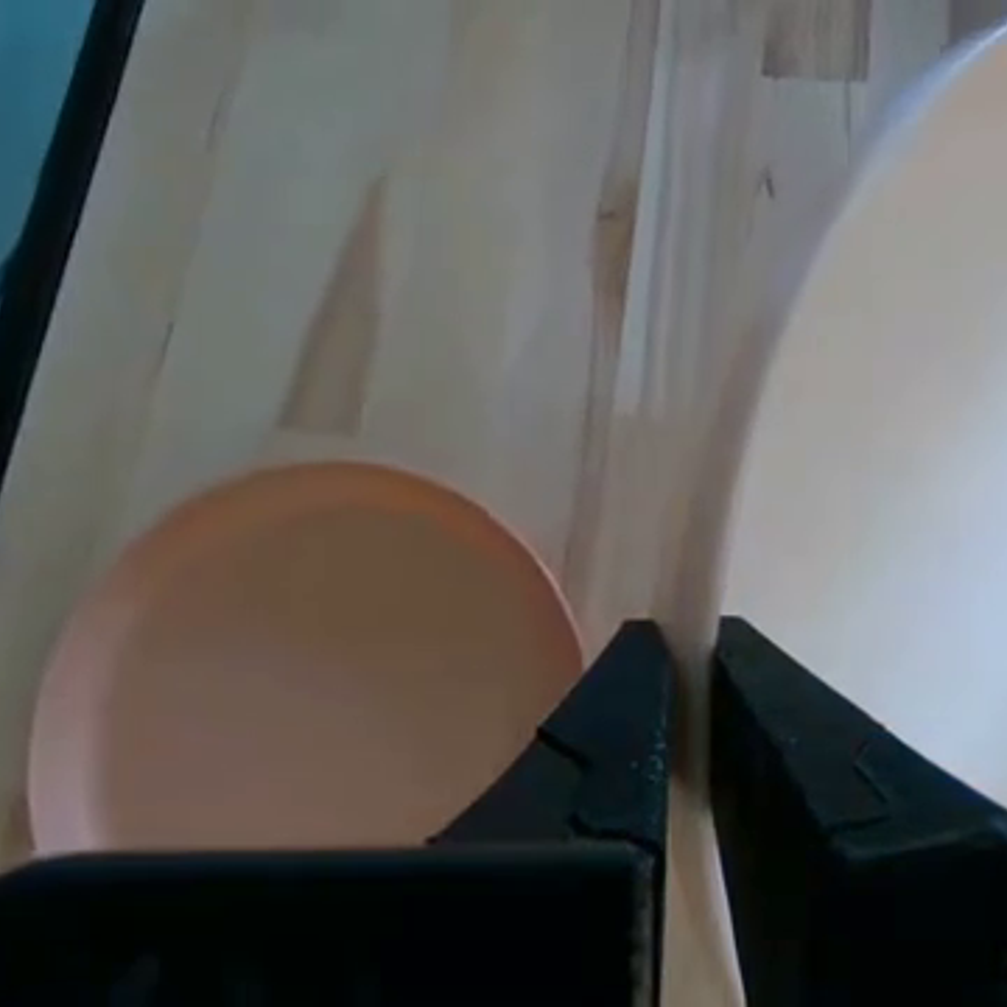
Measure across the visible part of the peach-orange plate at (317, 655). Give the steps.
True size ≈ 18.2 cm
Edges: (51, 660), (580, 650)
Size in the image = √((580 − 51)² + (660 − 650)²) = 529 px
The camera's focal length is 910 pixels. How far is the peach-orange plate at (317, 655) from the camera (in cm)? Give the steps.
Distance = focal length × true size ÷ size in the image = 910 × 18.2 ÷ 529 = 31.3 cm
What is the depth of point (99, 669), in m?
0.316
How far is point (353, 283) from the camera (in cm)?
35.8
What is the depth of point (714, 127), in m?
0.368
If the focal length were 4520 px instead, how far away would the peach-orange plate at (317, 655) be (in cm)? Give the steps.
Distance = focal length × true size ÷ size in the image = 4520 × 18.2 ÷ 529 = 155.5 cm
